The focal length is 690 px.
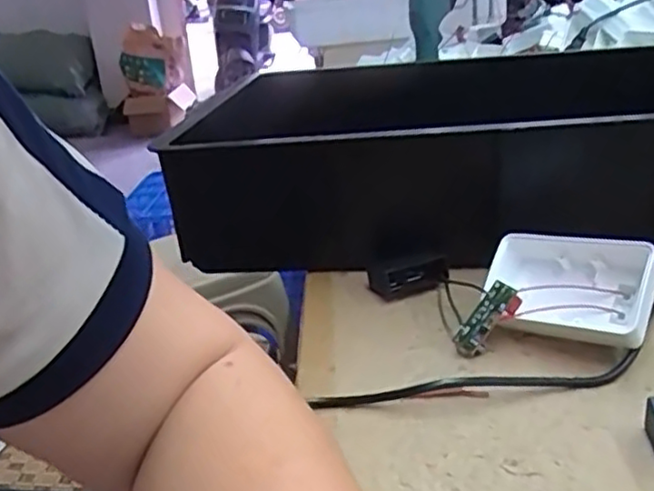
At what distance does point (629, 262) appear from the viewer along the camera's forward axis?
0.391 metres

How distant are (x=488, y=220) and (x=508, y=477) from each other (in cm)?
21.8

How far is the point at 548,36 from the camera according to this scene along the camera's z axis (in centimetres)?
100.9

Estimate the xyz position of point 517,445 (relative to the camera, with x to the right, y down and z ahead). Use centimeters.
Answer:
(8.9, 9.3, 32.3)

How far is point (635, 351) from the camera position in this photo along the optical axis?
37.9cm

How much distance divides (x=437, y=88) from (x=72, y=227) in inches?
22.42

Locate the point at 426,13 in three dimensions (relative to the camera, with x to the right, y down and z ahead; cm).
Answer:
(13.8, -32.2, 96.2)

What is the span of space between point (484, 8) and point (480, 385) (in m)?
1.740

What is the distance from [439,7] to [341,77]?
300 mm

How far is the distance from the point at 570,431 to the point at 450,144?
21.1 centimetres

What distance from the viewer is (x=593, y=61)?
0.753 metres

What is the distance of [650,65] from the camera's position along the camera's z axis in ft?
2.407

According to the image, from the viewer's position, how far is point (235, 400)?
23.7 centimetres

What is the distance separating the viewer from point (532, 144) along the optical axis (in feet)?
1.514

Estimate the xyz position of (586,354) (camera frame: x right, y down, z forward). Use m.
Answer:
(0.147, 0.062, 0.394)

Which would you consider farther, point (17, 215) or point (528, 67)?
point (528, 67)

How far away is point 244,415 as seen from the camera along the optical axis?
23.1 cm

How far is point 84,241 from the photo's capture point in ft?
0.730

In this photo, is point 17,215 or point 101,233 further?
point 101,233

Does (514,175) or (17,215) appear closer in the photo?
(17,215)

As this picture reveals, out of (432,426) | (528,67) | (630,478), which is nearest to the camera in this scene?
(630,478)

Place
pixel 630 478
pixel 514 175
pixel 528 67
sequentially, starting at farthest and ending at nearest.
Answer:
pixel 528 67 > pixel 514 175 > pixel 630 478

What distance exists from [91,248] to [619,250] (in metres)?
0.293
